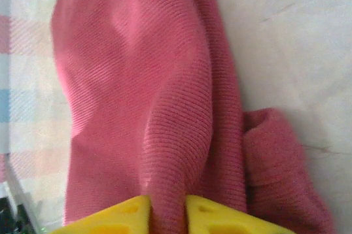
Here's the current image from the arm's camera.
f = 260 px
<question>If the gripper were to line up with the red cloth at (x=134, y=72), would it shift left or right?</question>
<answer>left</answer>
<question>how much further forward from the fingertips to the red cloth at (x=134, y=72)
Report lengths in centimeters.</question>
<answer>7.6 centimeters</answer>
